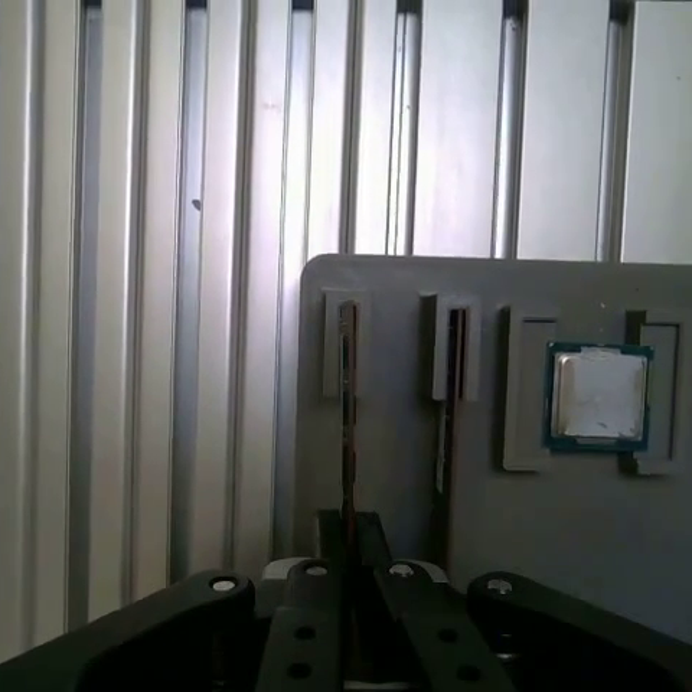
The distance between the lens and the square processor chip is 19.4 cm.
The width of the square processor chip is 3.5 cm.
